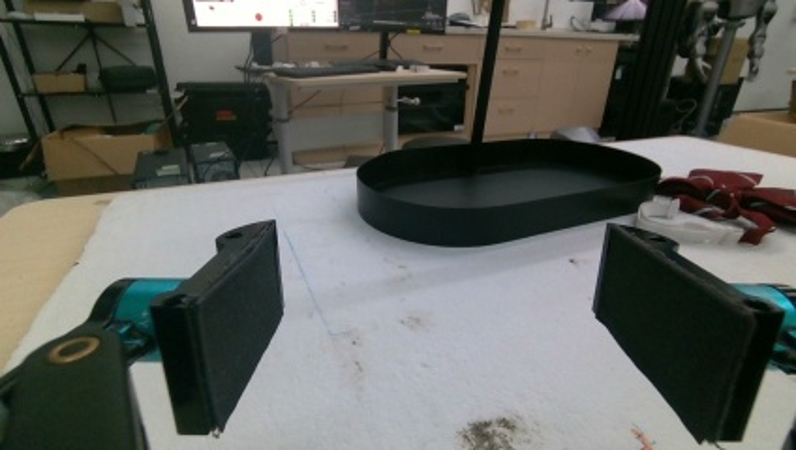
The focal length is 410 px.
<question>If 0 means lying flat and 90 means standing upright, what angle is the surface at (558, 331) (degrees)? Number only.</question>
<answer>0</answer>
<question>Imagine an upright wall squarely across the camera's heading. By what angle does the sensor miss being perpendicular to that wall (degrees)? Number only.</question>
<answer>65</answer>
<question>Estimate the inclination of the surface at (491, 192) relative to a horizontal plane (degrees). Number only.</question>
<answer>1</answer>
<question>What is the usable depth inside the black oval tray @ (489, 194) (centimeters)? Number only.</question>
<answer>3.1</answer>
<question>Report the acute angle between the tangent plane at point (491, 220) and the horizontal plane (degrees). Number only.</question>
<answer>87</answer>
